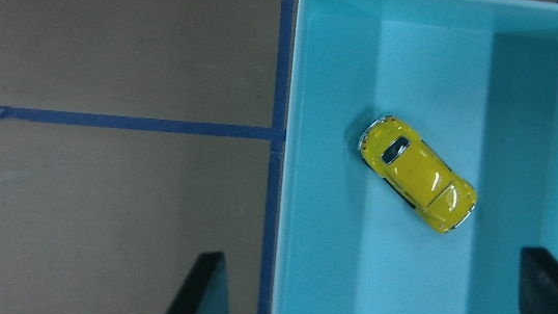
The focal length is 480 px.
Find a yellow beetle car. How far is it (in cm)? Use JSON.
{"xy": [392, 149], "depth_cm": 37.5}
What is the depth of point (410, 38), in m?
0.407
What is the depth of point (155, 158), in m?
0.395
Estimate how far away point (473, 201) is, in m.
0.398
